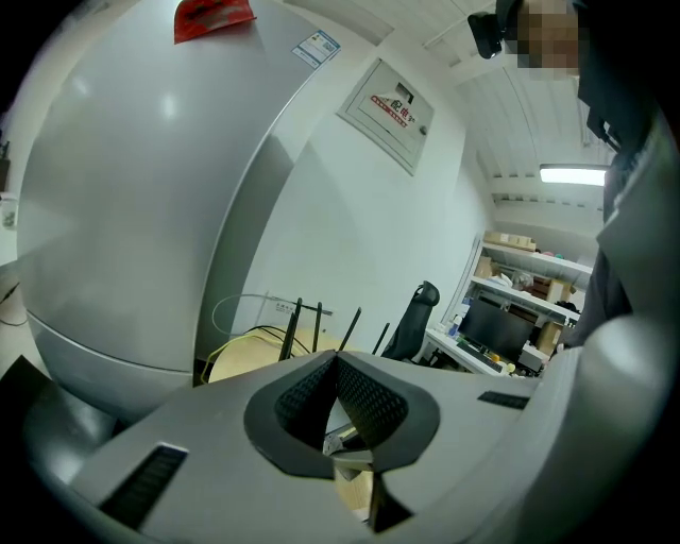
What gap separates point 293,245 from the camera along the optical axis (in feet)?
1.973

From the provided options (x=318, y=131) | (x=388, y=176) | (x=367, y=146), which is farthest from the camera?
(x=388, y=176)

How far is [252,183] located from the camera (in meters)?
0.632

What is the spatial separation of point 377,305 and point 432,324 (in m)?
1.281

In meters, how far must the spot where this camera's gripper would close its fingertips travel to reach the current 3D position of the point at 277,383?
0.059

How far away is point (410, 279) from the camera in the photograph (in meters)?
0.916

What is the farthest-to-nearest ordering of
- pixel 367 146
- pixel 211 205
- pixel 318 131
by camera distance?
pixel 367 146
pixel 318 131
pixel 211 205

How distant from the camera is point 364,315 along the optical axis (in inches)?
33.05

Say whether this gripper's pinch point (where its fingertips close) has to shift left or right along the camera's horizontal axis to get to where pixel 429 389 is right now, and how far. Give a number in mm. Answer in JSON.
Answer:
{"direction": "right", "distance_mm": 31}

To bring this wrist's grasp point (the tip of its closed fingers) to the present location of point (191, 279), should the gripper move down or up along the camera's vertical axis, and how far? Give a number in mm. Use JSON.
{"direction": "up", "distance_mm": 33}

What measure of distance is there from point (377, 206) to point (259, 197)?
1.788ft

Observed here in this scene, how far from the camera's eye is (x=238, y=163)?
0.209 meters

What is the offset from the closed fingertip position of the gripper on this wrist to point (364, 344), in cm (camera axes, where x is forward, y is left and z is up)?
(79.5, -16.0, -41.1)

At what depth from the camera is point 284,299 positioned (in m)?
0.638

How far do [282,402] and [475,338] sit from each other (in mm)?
1954

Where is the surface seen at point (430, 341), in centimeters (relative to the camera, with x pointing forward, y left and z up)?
(130.5, -88.2, -69.4)

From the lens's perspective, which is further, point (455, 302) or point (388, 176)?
point (455, 302)

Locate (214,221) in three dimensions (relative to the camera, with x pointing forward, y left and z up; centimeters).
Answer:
(21.9, 20.1, 7.6)

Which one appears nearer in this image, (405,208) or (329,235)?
(329,235)

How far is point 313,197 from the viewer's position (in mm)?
583

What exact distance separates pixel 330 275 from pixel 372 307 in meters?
0.321

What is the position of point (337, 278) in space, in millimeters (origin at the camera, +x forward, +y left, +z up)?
(714, -1, -48)

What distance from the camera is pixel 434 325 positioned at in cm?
161.8

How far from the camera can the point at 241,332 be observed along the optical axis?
59.3cm

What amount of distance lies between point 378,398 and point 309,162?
2.223 ft

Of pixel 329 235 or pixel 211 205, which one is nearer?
pixel 211 205

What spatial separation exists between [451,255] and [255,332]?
6.000 ft
